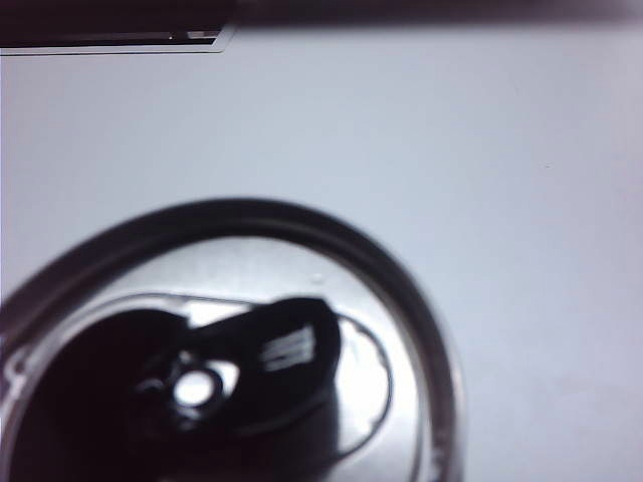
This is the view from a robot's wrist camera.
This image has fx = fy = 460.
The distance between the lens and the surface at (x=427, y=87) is 35.2 centimeters.
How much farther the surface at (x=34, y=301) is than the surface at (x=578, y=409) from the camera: 8.3 centimeters.
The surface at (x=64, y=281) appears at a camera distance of 26.7 centimeters.
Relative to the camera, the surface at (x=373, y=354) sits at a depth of 22.1 centimeters.
